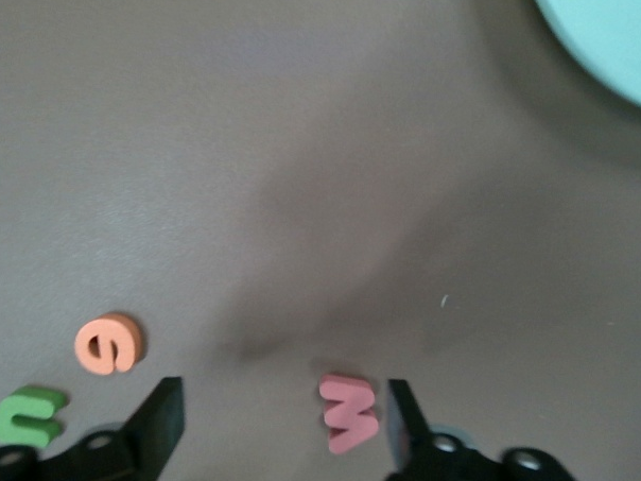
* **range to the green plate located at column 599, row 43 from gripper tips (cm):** 19.1
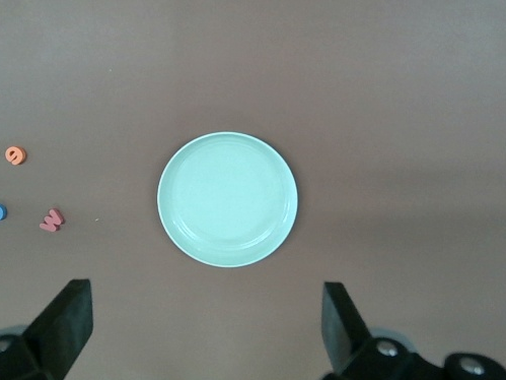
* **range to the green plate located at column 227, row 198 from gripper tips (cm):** 41.0
